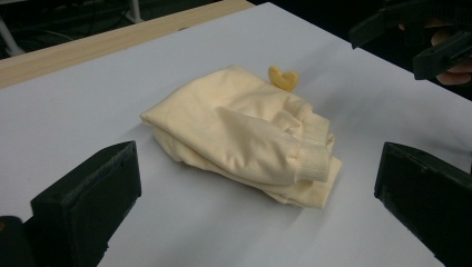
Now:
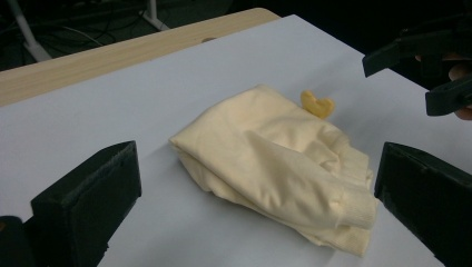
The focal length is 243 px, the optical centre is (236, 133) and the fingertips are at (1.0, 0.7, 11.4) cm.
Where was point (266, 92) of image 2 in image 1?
[236, 72]
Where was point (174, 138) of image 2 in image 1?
[144, 113]
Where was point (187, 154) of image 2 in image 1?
[158, 127]
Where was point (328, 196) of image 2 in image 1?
[286, 152]
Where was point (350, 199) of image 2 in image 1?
[306, 154]
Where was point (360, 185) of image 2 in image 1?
[319, 144]
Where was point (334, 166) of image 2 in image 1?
[296, 130]
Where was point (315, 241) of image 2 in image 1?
[281, 200]
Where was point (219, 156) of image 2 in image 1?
[187, 127]
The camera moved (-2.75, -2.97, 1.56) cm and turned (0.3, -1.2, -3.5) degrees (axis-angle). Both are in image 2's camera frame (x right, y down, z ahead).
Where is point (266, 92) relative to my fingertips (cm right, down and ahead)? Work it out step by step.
Match in image 1: (236, 72)
Lens distortion: small
Corrected for the turn = (236, 72) rotated by (-0.3, 1.2, 3.5) degrees = (245, 74)
Disparity in x = 245 − 266 = -21 px
Pixels from centre = 245 − 236 = 9 px
Depth = (focal length × move right − pixels from centre × move ahead) ÷ disparity = (243 × (-2.75) − 9 × 1.56) ÷ (-21) = (-668.25 − 14.04) ÷ (-21) = -682.29 ÷ (-21) = 32.5 cm
Right of the camera = (x − centre x) × depth ÷ focal length = (266 − 236) × 32.5 ÷ 243 = 4.0 cm
Down from the camera = (y − centre y) × depth ÷ focal length = (92 − 133) × 32.5 ÷ 243 = -5.5 cm
Offset = (right, down, depth) − fingertips = (4.0, -5.5, 32.5) − (1.0, 0.7, 11.4) = (3.0, -6.2, 21.1) cm
Would closing now pinch that exact spot? no
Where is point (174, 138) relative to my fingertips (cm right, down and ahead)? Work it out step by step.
Match in image 1: (144, 113)
Lens distortion: small
Corrected for the turn = (144, 113) rotated by (-0.3, 1.2, 3.5) degrees = (151, 109)
Disparity in y = 109 − 138 = -29 px
Pixels from centre = 109 − 133 = -24 px
Depth = (focal length × move down − pixels from centre × move ahead) ÷ disparity = (243 × (-2.97) − (-24) × 1.56) ÷ (-29) = (-721.71 − (-37.44)) ÷ (-29) = -684.27 ÷ (-29) = 23.6 cm
Right of the camera = (x − centre x) × depth ÷ focal length = (174 − 236) × 23.6 ÷ 243 = -6.0 cm
Down from the camera = (y − centre y) × depth ÷ focal length = (138 − 133) × 23.6 ÷ 243 = 0.5 cm
Offset = (right, down, depth) − fingertips = (-6.0, 0.5, 23.6) − (1.0, 0.7, 11.4) = (-7.0, -0.2, 12.2) cm
Would closing now pinch that exact spot? no
